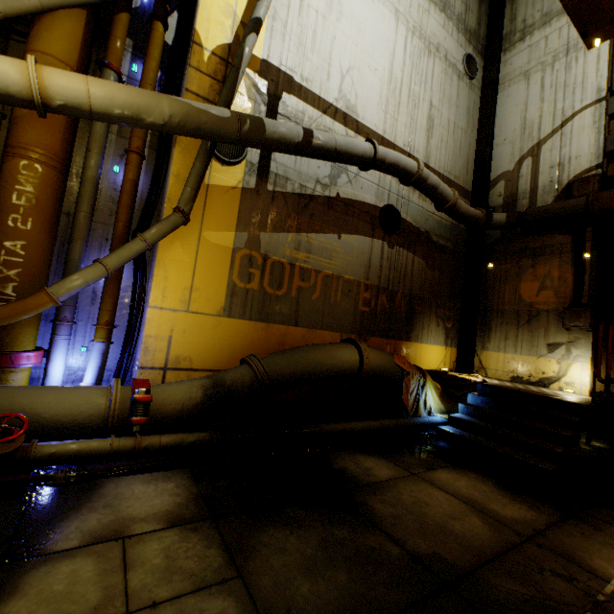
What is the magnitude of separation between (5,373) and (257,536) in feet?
13.5

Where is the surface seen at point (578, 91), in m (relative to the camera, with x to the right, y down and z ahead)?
(7.69, -6.09, 8.68)

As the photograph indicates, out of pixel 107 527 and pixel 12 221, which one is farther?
pixel 12 221

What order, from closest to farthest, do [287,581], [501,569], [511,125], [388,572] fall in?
[287,581] < [388,572] < [501,569] < [511,125]

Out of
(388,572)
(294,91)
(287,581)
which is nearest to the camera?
(287,581)

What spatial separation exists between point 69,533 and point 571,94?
1396 centimetres

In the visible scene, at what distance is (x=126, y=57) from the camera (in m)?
5.52

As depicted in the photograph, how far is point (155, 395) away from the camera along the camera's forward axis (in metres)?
4.35

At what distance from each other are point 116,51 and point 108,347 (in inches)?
194

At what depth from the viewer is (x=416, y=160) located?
7340 millimetres

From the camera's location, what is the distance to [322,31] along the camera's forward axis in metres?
7.28

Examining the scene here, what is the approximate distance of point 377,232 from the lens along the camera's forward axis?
8.29 m

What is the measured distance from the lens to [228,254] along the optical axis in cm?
609

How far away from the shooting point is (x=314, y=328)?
720 cm

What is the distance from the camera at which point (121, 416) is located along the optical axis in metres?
4.03

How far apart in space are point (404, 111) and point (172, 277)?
26.3ft

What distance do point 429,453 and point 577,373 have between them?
5.26m

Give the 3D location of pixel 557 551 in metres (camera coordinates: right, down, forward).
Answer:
(2.58, 2.51, 3.16)

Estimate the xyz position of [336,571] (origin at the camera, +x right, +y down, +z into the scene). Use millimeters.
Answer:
(239, 2159, 2508)

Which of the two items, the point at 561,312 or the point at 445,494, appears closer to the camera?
the point at 445,494

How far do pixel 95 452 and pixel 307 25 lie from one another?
919 cm

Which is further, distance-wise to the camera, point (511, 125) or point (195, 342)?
point (511, 125)

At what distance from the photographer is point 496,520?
3.60m
